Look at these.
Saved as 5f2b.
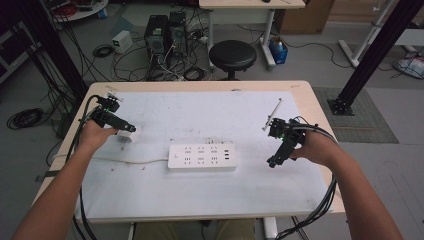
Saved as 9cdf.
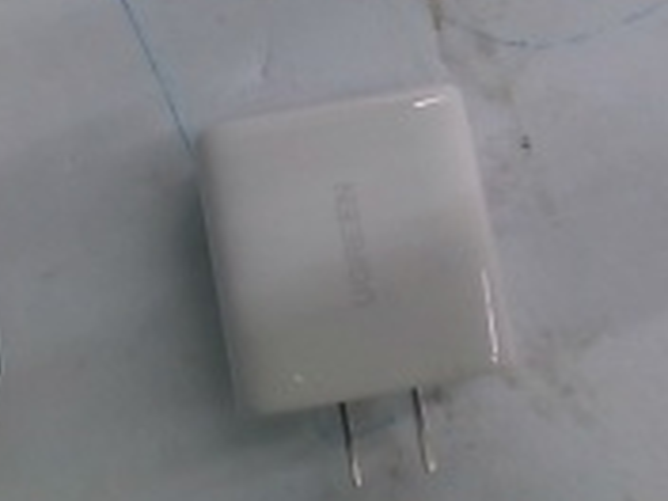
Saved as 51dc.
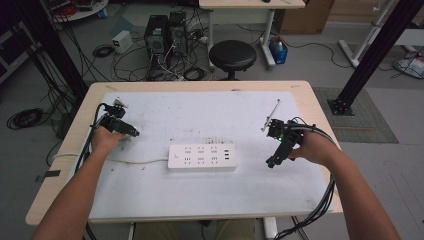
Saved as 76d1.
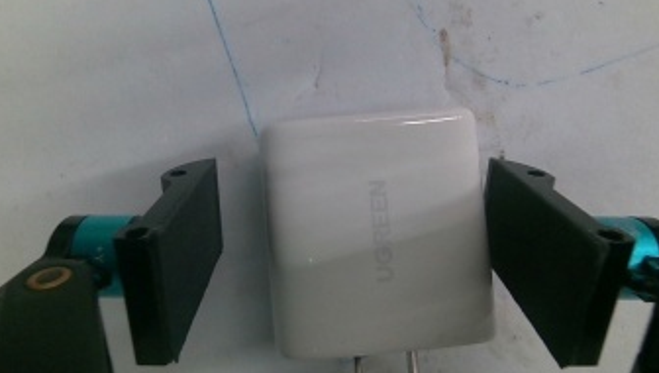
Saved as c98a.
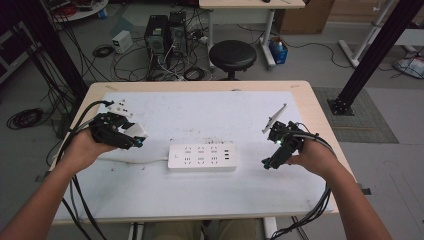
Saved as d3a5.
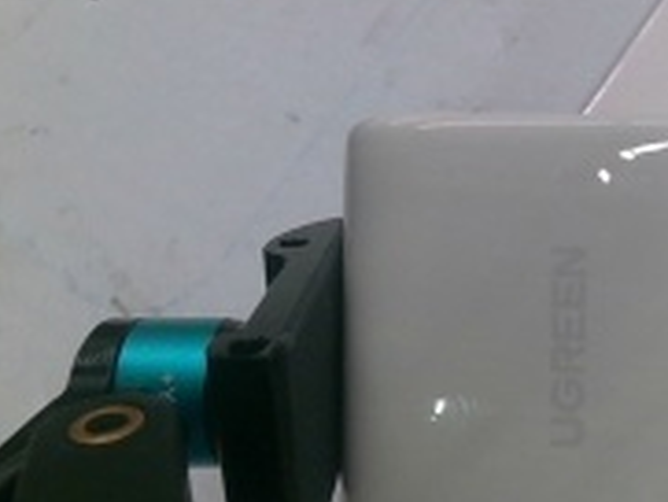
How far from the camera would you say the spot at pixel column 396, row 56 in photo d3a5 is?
28.5 centimeters
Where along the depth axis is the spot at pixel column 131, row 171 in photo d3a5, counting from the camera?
30.0 centimeters
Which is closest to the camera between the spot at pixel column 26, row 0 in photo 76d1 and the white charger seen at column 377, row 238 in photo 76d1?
the white charger seen at column 377, row 238 in photo 76d1
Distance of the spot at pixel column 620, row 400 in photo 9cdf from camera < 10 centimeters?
no
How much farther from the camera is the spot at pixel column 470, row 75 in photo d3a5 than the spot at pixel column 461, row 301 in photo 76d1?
18.8 centimeters
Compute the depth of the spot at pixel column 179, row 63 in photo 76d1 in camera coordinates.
11.6 centimeters
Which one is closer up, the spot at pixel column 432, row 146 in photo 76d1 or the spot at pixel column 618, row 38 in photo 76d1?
the spot at pixel column 432, row 146 in photo 76d1
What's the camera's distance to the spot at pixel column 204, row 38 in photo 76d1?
11.7 centimeters
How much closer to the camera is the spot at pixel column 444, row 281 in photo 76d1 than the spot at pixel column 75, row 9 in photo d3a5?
24.4 centimeters
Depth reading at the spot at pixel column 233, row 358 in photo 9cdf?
13.7 centimeters
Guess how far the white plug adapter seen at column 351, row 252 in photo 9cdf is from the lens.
13.5 centimeters
